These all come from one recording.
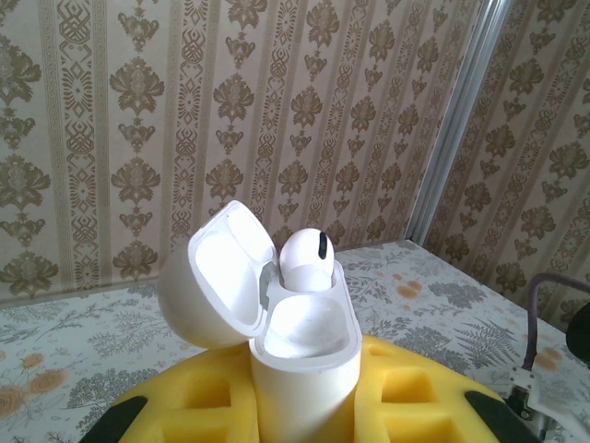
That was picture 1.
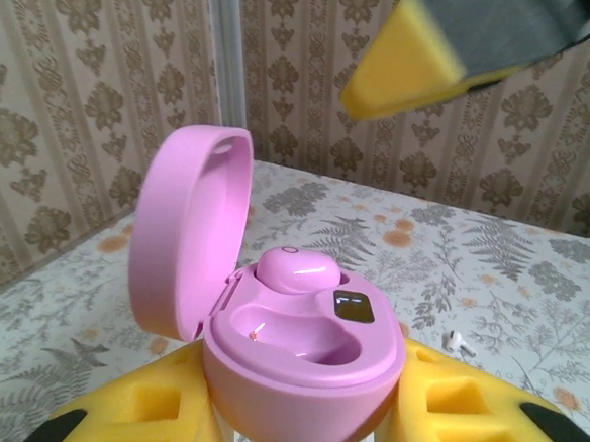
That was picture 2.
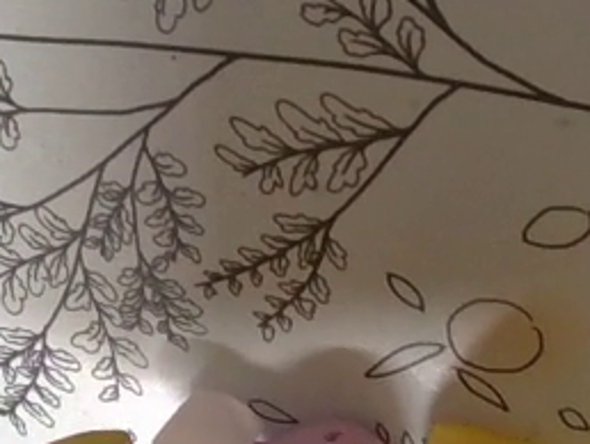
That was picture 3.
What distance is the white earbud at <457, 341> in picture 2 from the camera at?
40.5 cm
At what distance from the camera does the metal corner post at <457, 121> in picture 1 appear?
85.3 cm
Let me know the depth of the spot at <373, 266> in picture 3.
8.9 cm
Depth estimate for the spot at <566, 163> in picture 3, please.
7.8 cm
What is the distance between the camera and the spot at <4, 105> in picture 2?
46.4 cm
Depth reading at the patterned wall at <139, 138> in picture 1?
51.2 cm
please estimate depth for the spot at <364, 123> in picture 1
73.6 cm
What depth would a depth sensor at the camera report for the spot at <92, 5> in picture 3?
8.3 cm
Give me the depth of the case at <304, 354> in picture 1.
6.6 cm
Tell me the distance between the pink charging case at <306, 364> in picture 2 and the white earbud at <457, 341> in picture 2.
39.4 cm
